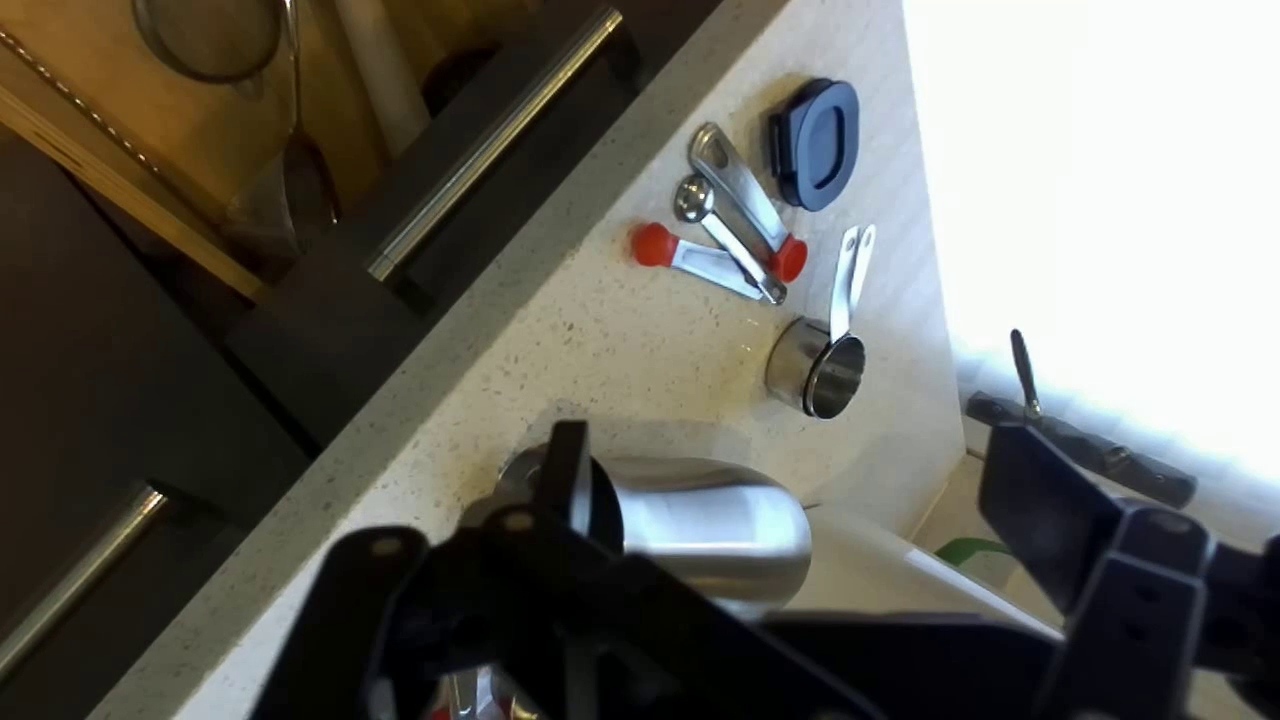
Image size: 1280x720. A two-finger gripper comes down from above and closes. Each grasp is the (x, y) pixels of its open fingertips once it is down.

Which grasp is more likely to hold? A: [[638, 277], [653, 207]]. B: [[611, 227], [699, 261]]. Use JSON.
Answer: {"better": "A", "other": "slips"}

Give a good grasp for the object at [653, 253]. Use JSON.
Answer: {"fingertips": [[636, 300], [673, 188]]}

